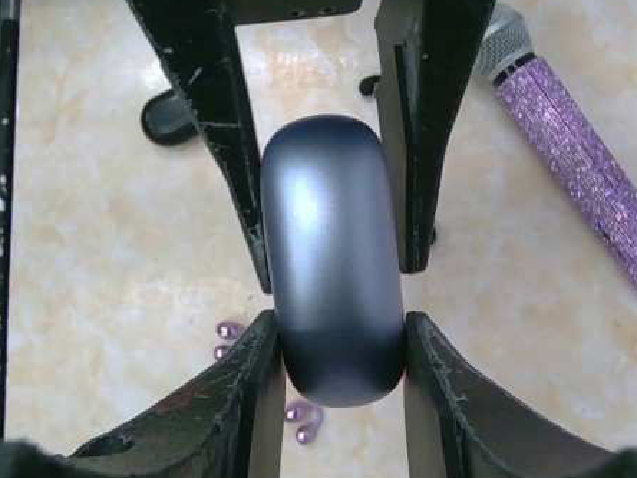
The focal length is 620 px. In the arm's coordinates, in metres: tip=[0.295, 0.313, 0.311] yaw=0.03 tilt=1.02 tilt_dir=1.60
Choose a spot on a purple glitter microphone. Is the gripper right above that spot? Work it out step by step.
Purple glitter microphone: at (535, 98)
Going straight down, the gripper lands at: (348, 325)
Offset right in the image ≈ 0.124 m
Offset up in the image ≈ 0.157 m
Image right, in the arm's axes = (cos(yaw), sin(yaw)) = (cos(0.03), sin(0.03)) = (1.000, 0.030)
Image up, in the arm's axes = (-sin(yaw), cos(yaw)) = (-0.030, 1.000)
Move = offset right × image right + offset up × image up = 0.124 × (1.000, 0.030) + 0.157 × (-0.030, 1.000) = (0.119, 0.161) m
New position = tip + move = (0.295, 0.313) + (0.119, 0.161) = (0.414, 0.474) m
Distance to move = √(0.119² + 0.161²) = 0.200 m
Lined up (within 0.02 m)? 0.200 ≥ 0.02, so no
